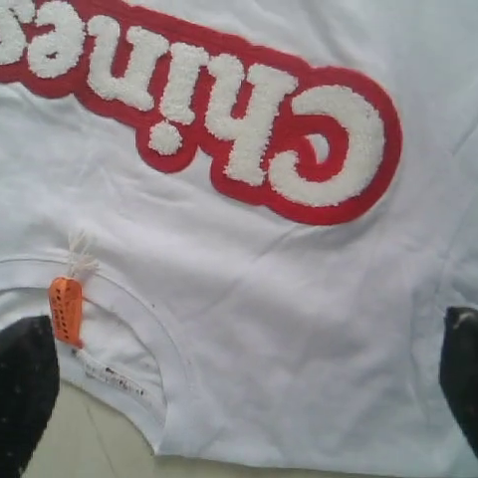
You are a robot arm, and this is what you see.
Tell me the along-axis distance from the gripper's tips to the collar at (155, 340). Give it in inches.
6.3 inches

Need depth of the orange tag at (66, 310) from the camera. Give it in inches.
11.8 inches

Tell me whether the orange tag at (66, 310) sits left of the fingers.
yes

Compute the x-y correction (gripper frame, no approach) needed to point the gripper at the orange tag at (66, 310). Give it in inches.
left by 4.3 inches, down by 3.4 inches

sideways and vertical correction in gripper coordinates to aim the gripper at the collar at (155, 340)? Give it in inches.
left by 2.2 inches, down by 4.2 inches

